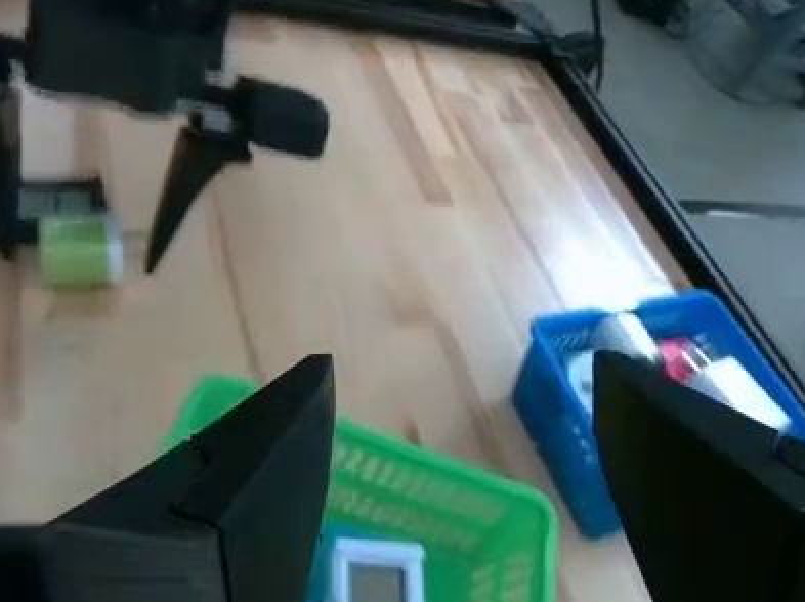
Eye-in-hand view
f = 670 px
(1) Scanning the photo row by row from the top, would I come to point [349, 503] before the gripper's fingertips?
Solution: no
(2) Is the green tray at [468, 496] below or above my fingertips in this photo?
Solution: below
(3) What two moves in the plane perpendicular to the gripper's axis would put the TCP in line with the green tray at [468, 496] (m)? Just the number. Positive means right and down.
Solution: (0.011, 0.128)
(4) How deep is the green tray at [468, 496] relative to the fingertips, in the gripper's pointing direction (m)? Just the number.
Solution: 0.131
